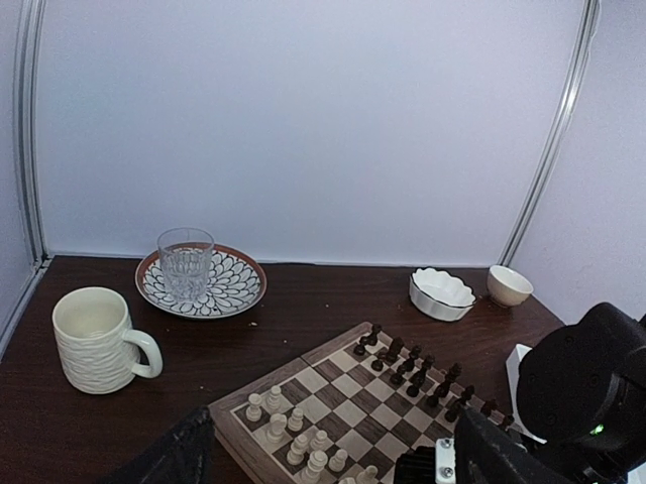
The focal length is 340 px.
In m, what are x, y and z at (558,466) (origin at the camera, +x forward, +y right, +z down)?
(0.152, 0.144, 0.136)

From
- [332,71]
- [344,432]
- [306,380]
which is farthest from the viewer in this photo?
[332,71]

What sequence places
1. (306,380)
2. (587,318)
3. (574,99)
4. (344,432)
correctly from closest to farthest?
1. (587,318)
2. (344,432)
3. (306,380)
4. (574,99)

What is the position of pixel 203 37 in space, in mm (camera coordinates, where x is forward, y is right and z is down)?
(446, -207, -345)

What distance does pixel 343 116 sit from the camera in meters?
0.594

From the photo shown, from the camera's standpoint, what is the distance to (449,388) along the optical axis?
1.316ft

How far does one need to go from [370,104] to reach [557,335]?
56.3 centimetres

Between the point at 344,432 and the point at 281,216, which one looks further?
the point at 281,216

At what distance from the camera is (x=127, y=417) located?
0.291m

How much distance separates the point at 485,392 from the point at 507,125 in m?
0.631

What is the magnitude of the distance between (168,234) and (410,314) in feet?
1.427

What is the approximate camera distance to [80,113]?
424 millimetres

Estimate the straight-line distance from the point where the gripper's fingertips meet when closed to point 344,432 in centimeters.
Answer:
27.3

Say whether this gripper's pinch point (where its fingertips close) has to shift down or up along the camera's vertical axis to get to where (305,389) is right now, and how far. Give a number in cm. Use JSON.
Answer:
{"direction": "down", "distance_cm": 10.6}

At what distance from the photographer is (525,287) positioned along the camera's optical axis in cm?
71.2

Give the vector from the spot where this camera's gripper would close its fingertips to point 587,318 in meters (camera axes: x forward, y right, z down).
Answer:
(0.033, 0.119, -0.022)

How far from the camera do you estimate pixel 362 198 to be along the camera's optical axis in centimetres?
69.3

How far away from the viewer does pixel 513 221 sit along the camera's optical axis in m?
0.904

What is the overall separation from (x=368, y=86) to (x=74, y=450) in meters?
0.697

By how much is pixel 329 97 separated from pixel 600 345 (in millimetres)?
568

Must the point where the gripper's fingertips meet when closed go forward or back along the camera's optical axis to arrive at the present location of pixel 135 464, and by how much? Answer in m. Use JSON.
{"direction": "back", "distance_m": 0.035}

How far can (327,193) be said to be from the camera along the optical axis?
0.659 m

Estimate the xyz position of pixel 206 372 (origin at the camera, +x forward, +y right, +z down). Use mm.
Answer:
(383, -155, 149)

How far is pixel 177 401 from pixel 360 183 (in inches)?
20.35

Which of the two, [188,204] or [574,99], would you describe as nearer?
[188,204]

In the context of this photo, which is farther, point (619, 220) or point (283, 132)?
point (619, 220)

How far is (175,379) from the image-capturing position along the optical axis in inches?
14.09
